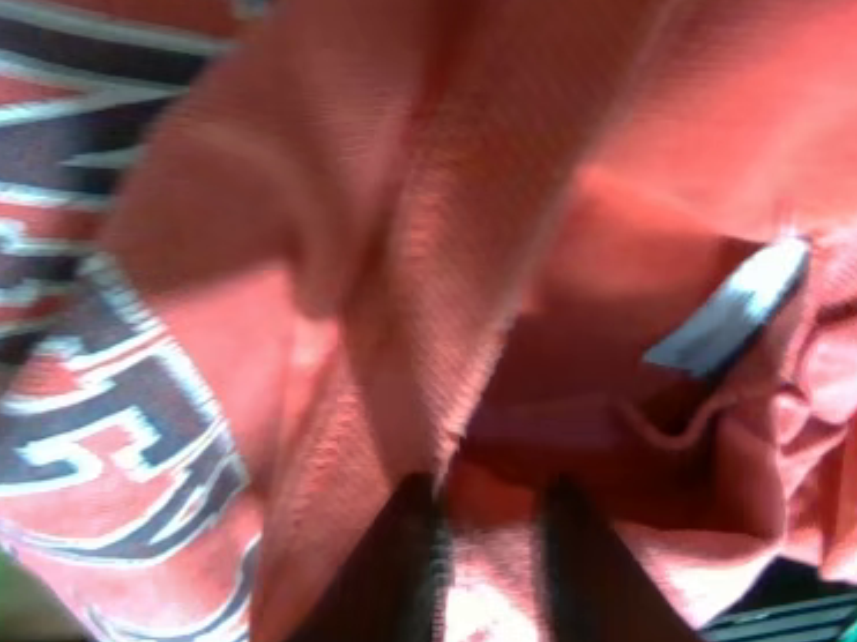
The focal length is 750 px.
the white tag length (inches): 1.2
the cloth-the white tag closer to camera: cloth
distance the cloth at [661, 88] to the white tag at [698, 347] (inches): 2.3
